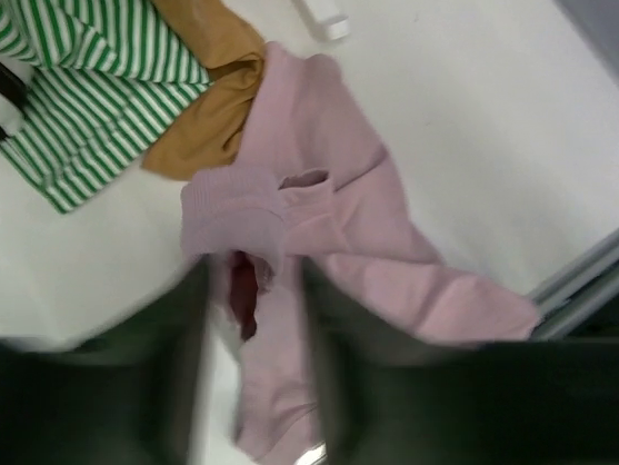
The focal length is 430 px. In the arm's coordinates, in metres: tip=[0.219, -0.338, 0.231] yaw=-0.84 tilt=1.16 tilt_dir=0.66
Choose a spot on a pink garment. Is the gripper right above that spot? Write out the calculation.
Pink garment: at (311, 187)
Spot straight below the gripper: (219, 312)
Error right in the picture: about 0.069 m
Error up in the picture: about 0.099 m
Picture right, in the arm's axes = (cos(yaw), sin(yaw)) = (cos(-0.84), sin(-0.84)) = (0.667, -0.745)
Picture up, in the arm's axes = (-sin(yaw), cos(yaw)) = (0.745, 0.667)
Move = error right * picture right + error up * picture up = 0.069 * (0.667, -0.745) + 0.099 * (0.745, 0.667) = (0.120, 0.015) m
Goal = tip + move = (0.219, -0.338) + (0.120, 0.015) = (0.339, -0.323) m
Distance to move = sqrt(0.120^2 + 0.015^2) = 0.121 m
Lined up (within 0.02 m)? 0.121 >= 0.02, so no
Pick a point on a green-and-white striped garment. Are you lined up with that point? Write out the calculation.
Green-and-white striped garment: at (57, 6)
Spot straight below the gripper: (219, 312)
Error right in the picture: about -0.121 m
Error up in the picture: about 0.184 m
Picture right, in the arm's axes = (cos(yaw), sin(yaw)) = (cos(-0.84), sin(-0.84)) = (0.667, -0.745)
Picture up, in the arm's axes = (-sin(yaw), cos(yaw)) = (0.745, 0.667)
Move = error right * picture right + error up * picture up = -0.121 * (0.667, -0.745) + 0.184 * (0.745, 0.667) = (0.056, 0.213) m
Goal = tip + move = (0.219, -0.338) + (0.056, 0.213) = (0.275, -0.125) m
Distance to move = sqrt(0.056^2 + 0.213^2) = 0.220 m
Lined up (within 0.02 m)? 0.220 >= 0.02, so no
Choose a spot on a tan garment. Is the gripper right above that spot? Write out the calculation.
Tan garment: at (202, 139)
Spot straight below the gripper: (219, 312)
Error right in the picture: about -0.022 m
Error up in the picture: about 0.142 m
Picture right, in the arm's axes = (cos(yaw), sin(yaw)) = (cos(-0.84), sin(-0.84)) = (0.667, -0.745)
Picture up, in the arm's axes = (-sin(yaw), cos(yaw)) = (0.745, 0.667)
Move = error right * picture right + error up * picture up = -0.022 * (0.667, -0.745) + 0.142 * (0.745, 0.667) = (0.091, 0.111) m
Goal = tip + move = (0.219, -0.338) + (0.091, 0.111) = (0.310, -0.227) m
Distance to move = sqrt(0.091^2 + 0.111^2) = 0.144 m
Lined up (within 0.02 m)? 0.144 >= 0.02, so no
